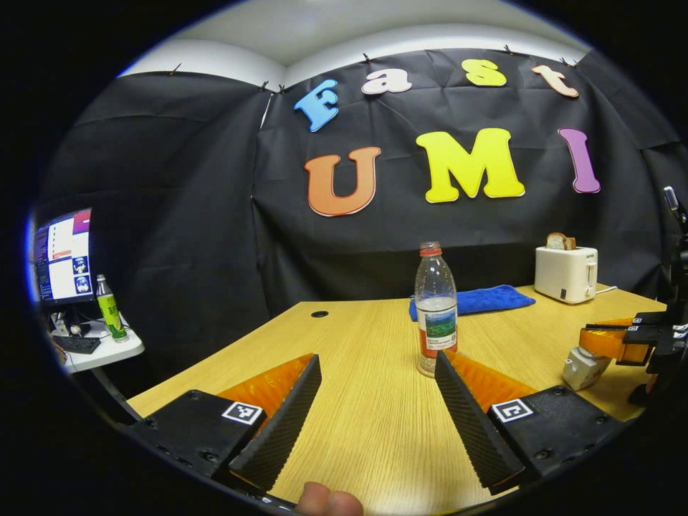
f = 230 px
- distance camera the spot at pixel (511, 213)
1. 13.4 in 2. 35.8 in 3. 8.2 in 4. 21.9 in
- 4. 21.9 in
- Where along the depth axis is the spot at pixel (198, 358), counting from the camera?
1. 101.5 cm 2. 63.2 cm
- 2. 63.2 cm
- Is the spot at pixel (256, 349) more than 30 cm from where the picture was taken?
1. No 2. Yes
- 2. Yes
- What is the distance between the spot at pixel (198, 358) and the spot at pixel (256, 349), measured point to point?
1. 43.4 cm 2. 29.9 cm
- 1. 43.4 cm
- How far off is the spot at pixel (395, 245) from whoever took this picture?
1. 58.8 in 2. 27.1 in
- 2. 27.1 in
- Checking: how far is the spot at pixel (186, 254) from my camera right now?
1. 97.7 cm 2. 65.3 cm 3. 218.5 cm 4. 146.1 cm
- 2. 65.3 cm
